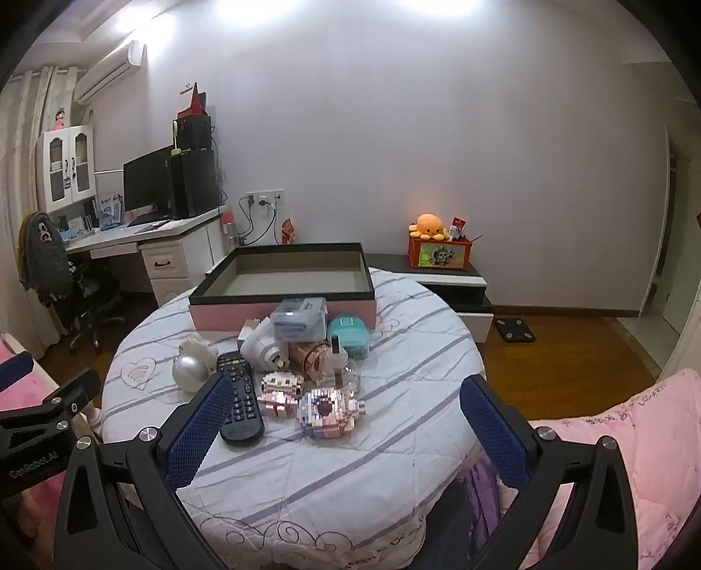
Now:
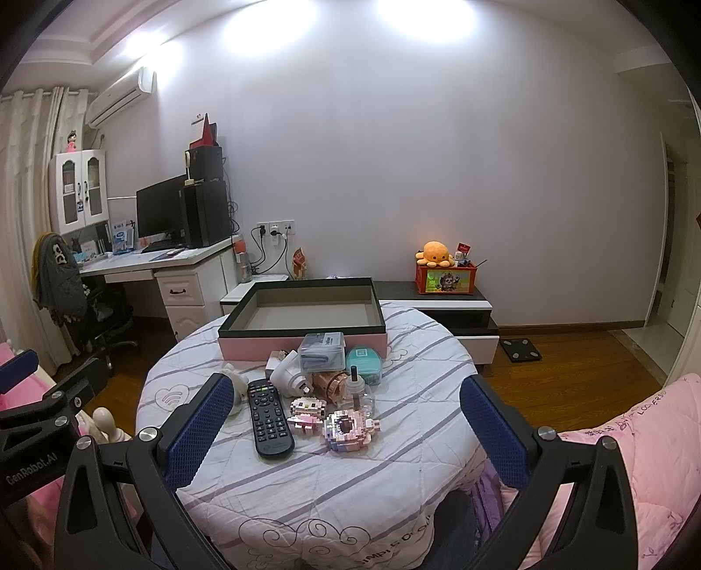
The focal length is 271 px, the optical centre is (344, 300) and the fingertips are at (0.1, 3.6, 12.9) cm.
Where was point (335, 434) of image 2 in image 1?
[312, 418]
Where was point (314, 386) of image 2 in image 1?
[290, 359]
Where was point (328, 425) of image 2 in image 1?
[304, 406]
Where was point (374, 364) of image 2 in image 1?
[360, 335]
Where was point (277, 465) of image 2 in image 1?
[244, 453]
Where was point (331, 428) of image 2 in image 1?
[307, 410]
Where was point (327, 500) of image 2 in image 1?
[301, 499]
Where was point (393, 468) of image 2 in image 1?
[381, 461]
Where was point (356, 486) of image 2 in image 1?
[336, 483]
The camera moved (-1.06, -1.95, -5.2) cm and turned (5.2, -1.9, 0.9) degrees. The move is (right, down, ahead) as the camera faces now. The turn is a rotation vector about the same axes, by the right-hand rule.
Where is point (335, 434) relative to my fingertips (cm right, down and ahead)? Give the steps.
In image 1: (312, 418)
Lens distortion: too large to triangulate
Depth: about 27.3 cm
Right of the camera: about -1.0 cm
Down from the camera: about 14.9 cm
From the fingertips = (right, down, depth) - fingertips = (-1.0, 14.9, 27.3) - (0.1, 3.6, 12.9) = (-1.1, 11.3, 14.4) cm
Would the fingertips close on that exact spot? no
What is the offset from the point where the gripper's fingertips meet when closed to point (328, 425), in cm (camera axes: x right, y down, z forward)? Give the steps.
In image 1: (304, 406)
Lens distortion: too large to triangulate
Depth: about 28.8 cm
Right of the camera: about -1.9 cm
Down from the camera: about 14.3 cm
From the fingertips = (right, down, depth) - fingertips = (-1.9, 14.3, 28.8) - (0.1, 3.6, 12.9) = (-2.0, 10.7, 15.9) cm
Would the fingertips close on that exact spot? no
